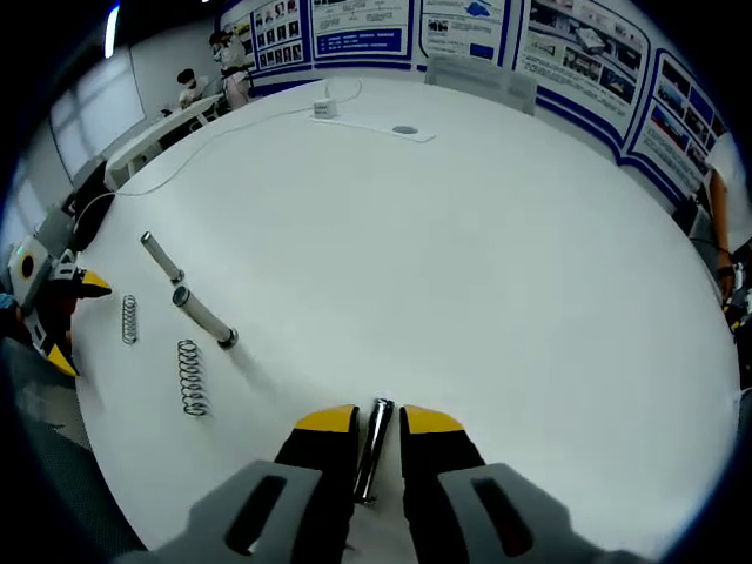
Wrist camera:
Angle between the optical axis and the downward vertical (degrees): 35
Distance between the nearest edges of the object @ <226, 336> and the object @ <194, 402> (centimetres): 2.0
